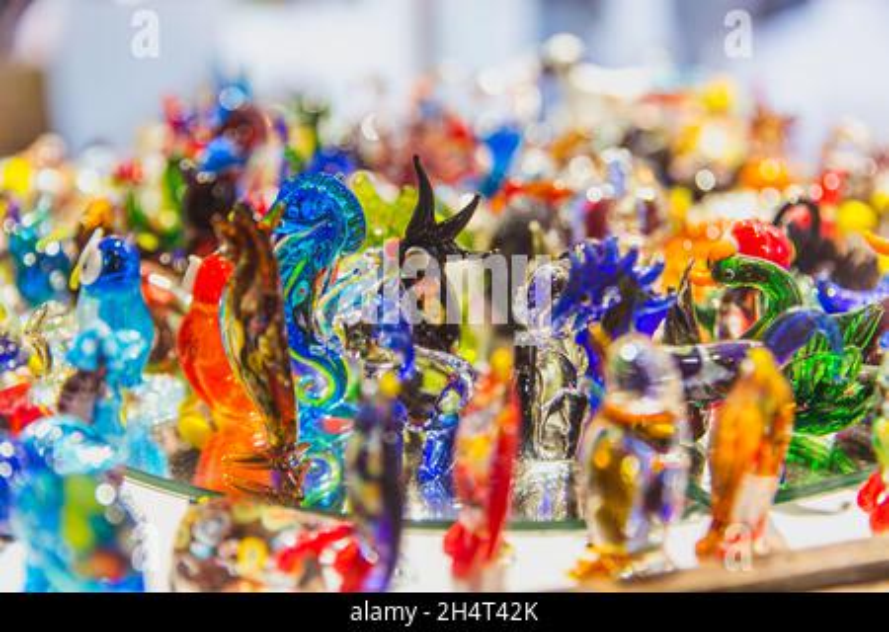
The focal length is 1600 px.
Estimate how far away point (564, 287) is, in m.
0.287
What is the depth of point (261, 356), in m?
0.281
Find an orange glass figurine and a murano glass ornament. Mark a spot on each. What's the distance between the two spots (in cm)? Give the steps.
Orange glass figurine: at (218, 382), depth ≈ 31.2 cm
Murano glass ornament: at (303, 281), depth ≈ 30.0 cm
Offset in the image plane ≈ 2.6 cm
Depth offset = 31.2 - 30.0 = 1.2 cm
Total distance = sqrt(offset in the image plane^2 + depth offset^2) = sqrt(2.6^2 + 1.2^2) = 2.9 cm
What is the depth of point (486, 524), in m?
0.259
